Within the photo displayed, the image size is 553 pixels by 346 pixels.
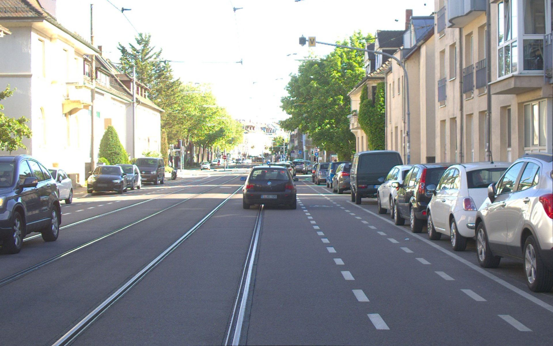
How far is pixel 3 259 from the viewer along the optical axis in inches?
597

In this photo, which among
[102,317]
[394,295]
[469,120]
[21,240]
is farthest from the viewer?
[469,120]

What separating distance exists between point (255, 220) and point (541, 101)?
26.6 feet

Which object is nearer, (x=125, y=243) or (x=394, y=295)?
(x=394, y=295)

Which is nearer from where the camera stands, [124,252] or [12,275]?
[12,275]

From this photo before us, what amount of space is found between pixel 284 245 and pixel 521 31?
428 inches

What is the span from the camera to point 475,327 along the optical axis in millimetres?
9184

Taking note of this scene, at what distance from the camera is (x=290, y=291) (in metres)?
11.6

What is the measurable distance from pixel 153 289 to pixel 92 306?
54.5 inches

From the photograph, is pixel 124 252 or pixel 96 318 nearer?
pixel 96 318

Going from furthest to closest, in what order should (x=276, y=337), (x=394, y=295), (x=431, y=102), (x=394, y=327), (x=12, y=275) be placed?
(x=431, y=102)
(x=12, y=275)
(x=394, y=295)
(x=394, y=327)
(x=276, y=337)

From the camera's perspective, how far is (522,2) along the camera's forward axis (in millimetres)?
25219

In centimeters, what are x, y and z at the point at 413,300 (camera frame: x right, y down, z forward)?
(155, 144, 1097)

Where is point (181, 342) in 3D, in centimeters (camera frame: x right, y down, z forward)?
(-78, 145, 829)

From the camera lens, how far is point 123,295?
11196 millimetres

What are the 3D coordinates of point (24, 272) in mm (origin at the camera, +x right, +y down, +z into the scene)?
(-3404, 1387, 13401)

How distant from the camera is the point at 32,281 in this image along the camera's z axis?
12.3 m

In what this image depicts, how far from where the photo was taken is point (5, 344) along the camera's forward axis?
8.16 metres

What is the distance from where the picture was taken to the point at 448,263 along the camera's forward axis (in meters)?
14.9

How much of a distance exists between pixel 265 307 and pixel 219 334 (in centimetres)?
160

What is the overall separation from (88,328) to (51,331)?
0.44 metres

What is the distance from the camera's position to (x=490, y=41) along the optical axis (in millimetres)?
31786

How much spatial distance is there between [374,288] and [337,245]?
18.9 ft
